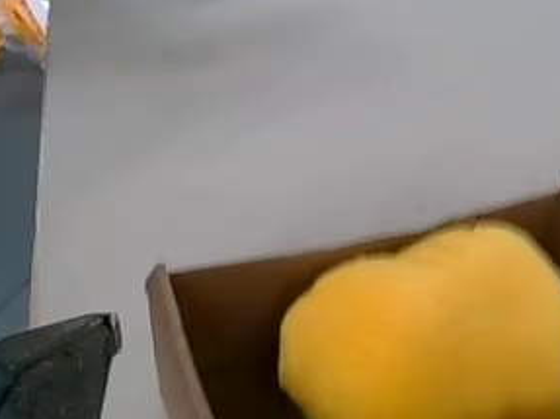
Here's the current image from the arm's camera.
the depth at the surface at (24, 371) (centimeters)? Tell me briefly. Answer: Looks like 7.5cm.
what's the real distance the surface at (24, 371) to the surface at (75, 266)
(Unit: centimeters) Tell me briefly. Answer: Roughly 26.7cm in a straight line.
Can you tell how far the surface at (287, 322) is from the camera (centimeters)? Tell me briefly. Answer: It's 23.5cm away.
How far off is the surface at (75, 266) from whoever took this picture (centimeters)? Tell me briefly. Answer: It's roughly 33.6cm from the lens.
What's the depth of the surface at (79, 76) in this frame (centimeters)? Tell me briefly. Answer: 42.7cm, roughly.
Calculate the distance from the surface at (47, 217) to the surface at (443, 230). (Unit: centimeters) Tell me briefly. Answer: Looks like 18.6cm.
